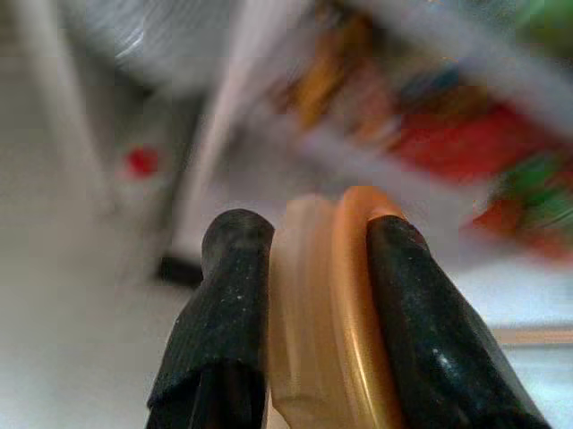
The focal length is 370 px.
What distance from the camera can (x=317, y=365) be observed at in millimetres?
67

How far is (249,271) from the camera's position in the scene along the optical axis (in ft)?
0.230

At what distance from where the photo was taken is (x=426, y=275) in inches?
2.63

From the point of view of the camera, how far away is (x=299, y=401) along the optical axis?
6.7cm

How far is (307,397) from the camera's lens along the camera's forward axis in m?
0.066

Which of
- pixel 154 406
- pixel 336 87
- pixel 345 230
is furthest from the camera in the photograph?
pixel 336 87

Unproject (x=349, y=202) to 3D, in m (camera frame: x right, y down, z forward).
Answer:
(0.015, -0.003, 0.094)

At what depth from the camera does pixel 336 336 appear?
0.221 feet

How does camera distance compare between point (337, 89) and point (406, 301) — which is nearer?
point (406, 301)

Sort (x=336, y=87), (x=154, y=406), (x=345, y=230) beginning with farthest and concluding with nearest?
1. (x=336, y=87)
2. (x=345, y=230)
3. (x=154, y=406)

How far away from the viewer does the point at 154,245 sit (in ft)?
2.479

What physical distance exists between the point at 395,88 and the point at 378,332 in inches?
19.66

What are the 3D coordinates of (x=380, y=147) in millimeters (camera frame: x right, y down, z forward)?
(136, -99, 546)

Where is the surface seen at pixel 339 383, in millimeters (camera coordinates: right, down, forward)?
(9, 30, 63)

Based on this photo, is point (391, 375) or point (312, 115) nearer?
point (391, 375)

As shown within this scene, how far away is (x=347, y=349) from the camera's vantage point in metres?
0.065

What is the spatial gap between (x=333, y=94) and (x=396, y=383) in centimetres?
48.3

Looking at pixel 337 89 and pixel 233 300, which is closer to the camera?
pixel 233 300

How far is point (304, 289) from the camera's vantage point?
0.077 meters

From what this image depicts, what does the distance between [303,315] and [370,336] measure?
0.56 inches

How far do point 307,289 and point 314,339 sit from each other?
0.036 feet

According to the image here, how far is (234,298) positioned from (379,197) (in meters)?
0.056
